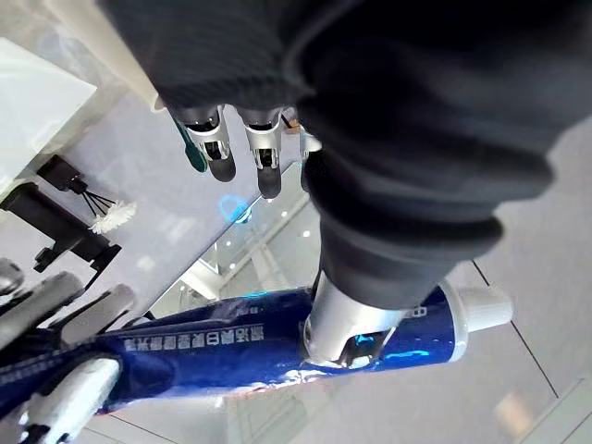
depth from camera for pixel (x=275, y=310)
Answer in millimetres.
~123 millimetres
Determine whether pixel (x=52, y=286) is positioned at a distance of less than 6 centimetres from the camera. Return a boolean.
false
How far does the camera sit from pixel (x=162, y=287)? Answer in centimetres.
~64.7 centimetres
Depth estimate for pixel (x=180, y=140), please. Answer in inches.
~22.0 inches
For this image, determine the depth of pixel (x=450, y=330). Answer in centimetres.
~12.4 centimetres
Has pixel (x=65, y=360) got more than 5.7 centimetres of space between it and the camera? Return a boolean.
true
